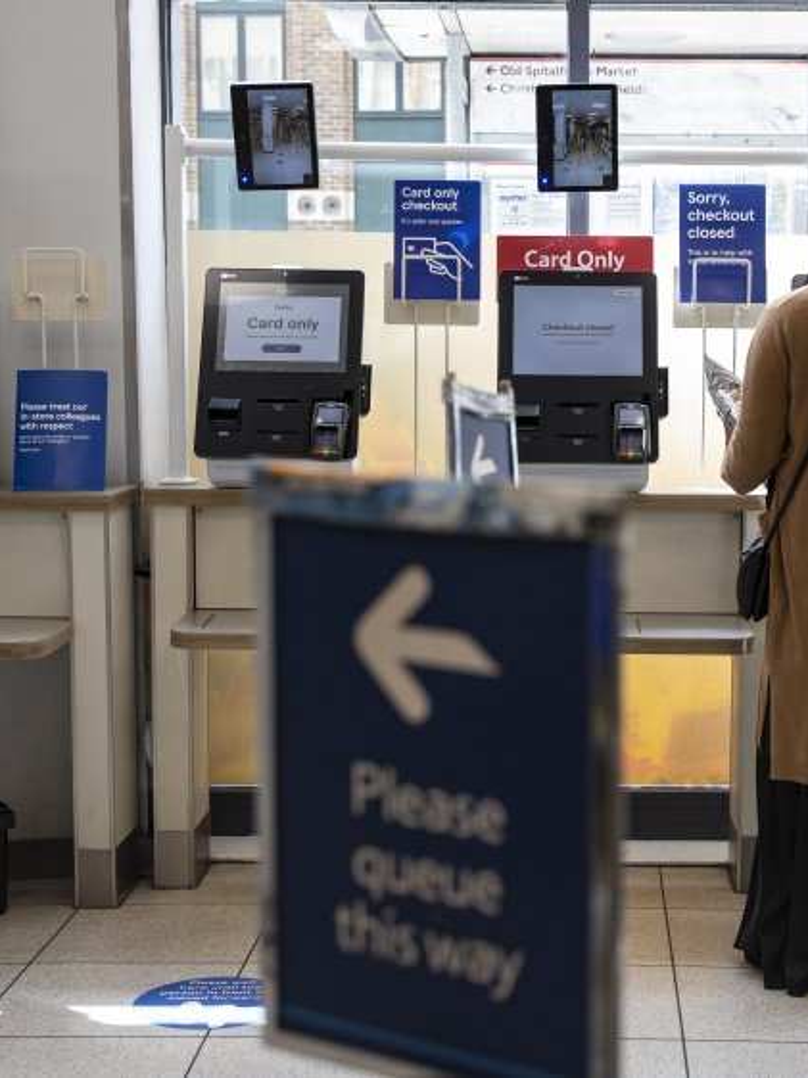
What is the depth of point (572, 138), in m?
4.430
